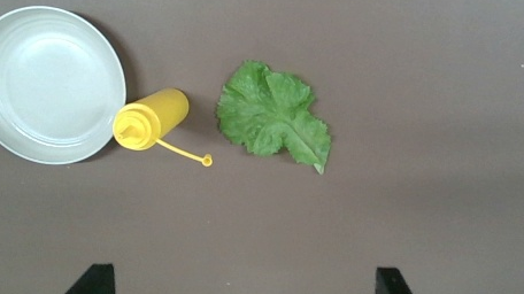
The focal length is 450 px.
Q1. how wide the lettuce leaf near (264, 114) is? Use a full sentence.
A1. The lettuce leaf near (264, 114) is roughly 14.1 cm across.

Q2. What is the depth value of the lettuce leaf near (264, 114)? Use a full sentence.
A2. Relative to the camera, the lettuce leaf near (264, 114) sits at a depth of 56.4 cm.

